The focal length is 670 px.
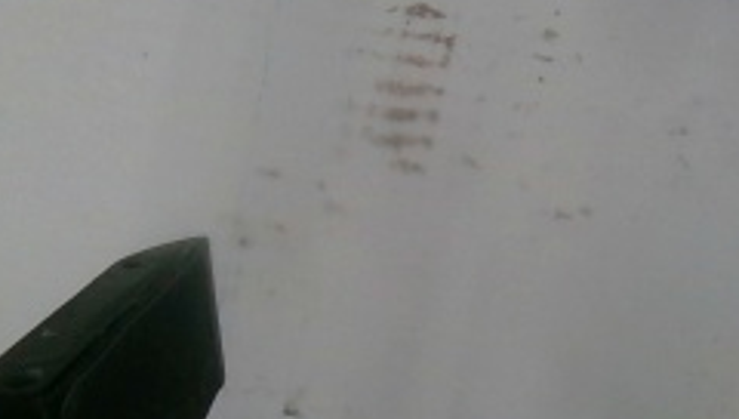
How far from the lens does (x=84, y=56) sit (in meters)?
0.310

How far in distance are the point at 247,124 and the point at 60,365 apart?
23.8 cm

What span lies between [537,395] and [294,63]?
0.177 metres

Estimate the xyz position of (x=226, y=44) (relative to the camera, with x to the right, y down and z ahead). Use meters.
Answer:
(-0.061, -0.072, 0.300)

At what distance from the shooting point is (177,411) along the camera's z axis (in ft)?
0.278

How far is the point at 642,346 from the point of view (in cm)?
27.2

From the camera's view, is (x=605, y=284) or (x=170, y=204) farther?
(x=170, y=204)

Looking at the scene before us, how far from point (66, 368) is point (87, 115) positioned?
267 millimetres

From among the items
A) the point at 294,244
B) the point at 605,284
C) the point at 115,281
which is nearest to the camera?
the point at 115,281

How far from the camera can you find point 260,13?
298 mm

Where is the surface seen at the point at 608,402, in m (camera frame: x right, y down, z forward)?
(0.101, 0.082, 0.273)

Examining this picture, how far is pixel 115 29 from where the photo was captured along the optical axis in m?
0.308

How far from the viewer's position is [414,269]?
0.286 meters

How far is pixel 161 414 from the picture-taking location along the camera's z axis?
0.081m

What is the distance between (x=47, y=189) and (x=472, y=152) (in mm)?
189

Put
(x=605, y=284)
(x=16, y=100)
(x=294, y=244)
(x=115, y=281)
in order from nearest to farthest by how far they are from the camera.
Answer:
1. (x=115, y=281)
2. (x=605, y=284)
3. (x=294, y=244)
4. (x=16, y=100)

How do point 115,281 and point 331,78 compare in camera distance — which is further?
point 331,78

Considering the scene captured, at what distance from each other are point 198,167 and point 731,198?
229 millimetres

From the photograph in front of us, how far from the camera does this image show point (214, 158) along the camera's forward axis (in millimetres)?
300

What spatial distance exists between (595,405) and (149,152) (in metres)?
0.222

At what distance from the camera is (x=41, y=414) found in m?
0.062

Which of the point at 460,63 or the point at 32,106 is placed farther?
the point at 32,106

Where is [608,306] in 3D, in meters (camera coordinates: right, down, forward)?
(0.101, 0.041, 0.274)
